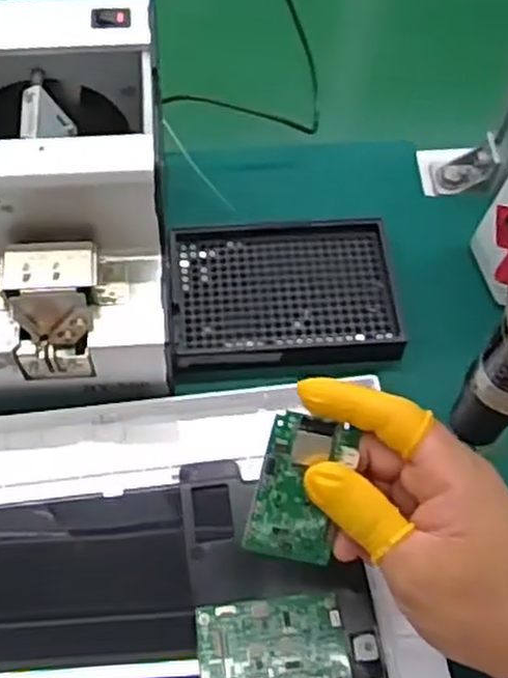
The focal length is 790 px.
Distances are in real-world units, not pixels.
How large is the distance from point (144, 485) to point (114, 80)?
0.22m

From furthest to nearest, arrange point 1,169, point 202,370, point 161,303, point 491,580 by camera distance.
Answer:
point 202,370 > point 161,303 > point 1,169 > point 491,580

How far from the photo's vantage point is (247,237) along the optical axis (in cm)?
50.0

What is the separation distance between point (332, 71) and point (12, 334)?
2.029 ft

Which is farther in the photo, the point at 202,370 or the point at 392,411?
the point at 202,370

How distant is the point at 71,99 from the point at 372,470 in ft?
0.87

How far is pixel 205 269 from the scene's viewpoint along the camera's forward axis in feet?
1.60

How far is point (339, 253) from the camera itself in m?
0.50

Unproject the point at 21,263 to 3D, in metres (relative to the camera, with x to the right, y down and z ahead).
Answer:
(-0.114, -0.037, 0.379)

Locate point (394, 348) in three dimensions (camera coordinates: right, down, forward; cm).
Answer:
(8.3, 0.6, 47.2)

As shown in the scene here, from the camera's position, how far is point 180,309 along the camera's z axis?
0.47m

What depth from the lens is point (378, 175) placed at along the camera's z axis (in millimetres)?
546

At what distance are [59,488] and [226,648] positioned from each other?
12.0 centimetres

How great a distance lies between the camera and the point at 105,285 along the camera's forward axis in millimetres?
395

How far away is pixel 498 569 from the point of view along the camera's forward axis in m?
0.32

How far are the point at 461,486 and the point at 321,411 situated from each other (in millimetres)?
65

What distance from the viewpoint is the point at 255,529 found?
34.8 cm

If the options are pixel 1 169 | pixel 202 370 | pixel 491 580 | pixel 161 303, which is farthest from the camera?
pixel 202 370

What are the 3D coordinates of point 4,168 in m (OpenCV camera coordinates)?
(-0.116, -0.079, 0.357)

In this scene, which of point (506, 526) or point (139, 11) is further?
point (139, 11)

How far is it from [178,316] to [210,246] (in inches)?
2.17

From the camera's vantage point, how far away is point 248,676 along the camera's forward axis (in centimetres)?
37.5
